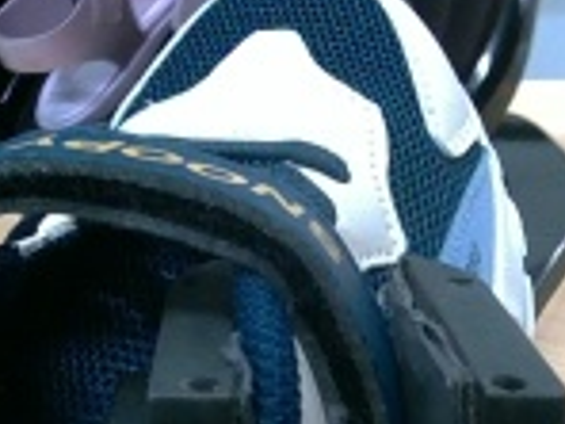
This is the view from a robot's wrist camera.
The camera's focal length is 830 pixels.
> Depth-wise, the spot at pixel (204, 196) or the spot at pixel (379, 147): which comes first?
the spot at pixel (204, 196)
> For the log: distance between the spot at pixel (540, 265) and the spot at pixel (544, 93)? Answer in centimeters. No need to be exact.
22 centimeters
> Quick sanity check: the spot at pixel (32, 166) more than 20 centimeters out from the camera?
no
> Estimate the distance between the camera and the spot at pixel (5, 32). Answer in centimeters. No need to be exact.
39 centimeters
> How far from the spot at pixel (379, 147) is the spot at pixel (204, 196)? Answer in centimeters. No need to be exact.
7 centimeters
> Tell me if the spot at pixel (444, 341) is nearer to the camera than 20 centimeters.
yes
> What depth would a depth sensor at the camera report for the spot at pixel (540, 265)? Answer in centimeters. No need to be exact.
37 centimeters
